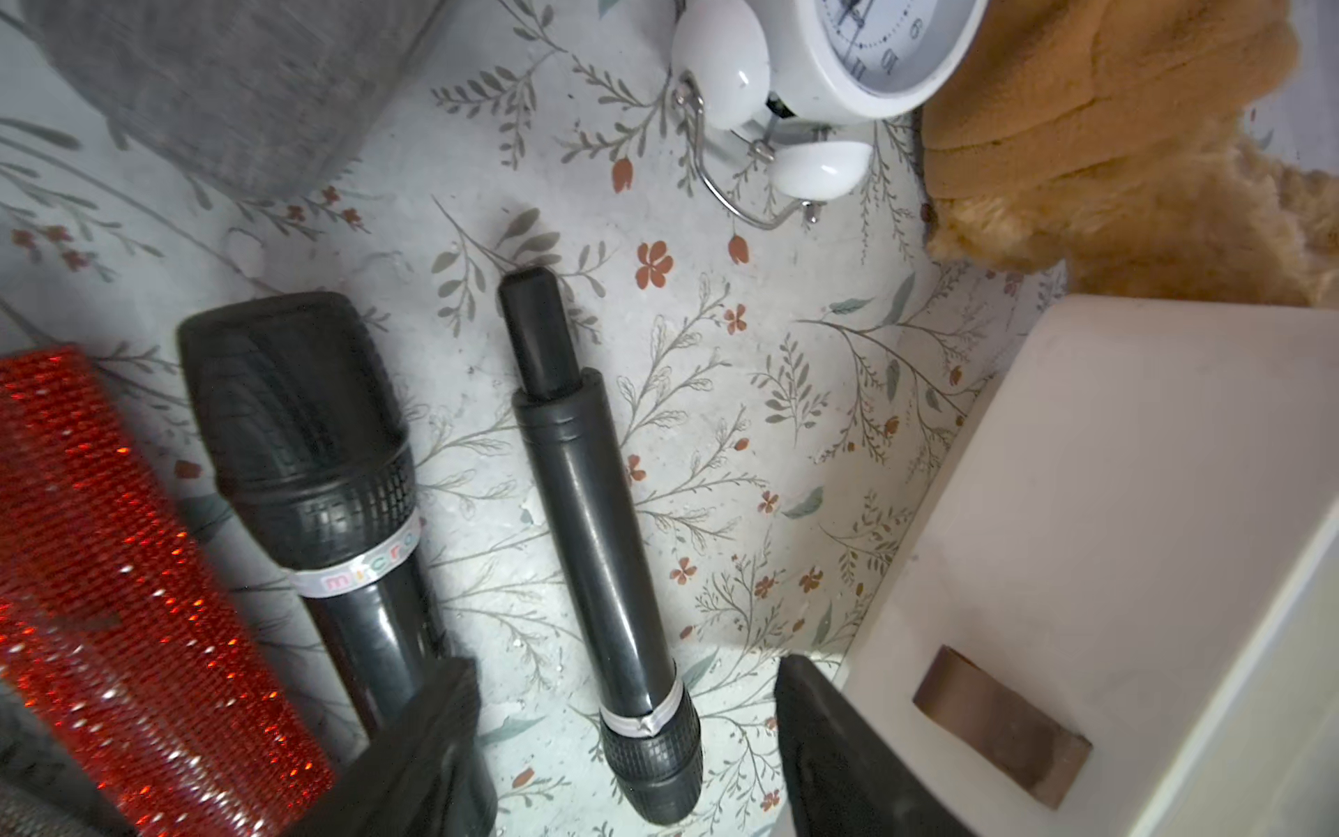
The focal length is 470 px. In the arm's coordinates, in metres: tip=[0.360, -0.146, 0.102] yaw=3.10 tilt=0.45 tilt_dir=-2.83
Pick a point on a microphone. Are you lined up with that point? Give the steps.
Microphone: at (597, 536)
Going straight down, the gripper lands at: (547, 506)
Error right in the picture: about 0.015 m
Error up in the picture: about -0.011 m
Picture right, in the arm's axes = (cos(yaw), sin(yaw)) = (cos(3.10), sin(3.10)) = (-0.999, 0.042)
Picture up, in the arm's axes = (-sin(yaw), cos(yaw)) = (-0.042, -0.999)
Move = error right * picture right + error up * picture up = 0.015 * (-0.999, 0.042) + (-0.011) * (-0.042, -0.999) = (-0.015, 0.012) m
New position = tip + move = (0.360, -0.146) + (-0.015, 0.012) = (0.345, -0.134) m
Distance to move = sqrt((-0.015)^2 + 0.012^2) = 0.019 m
Lined up (within 0.02 m)? 0.019 < 0.02, so yes
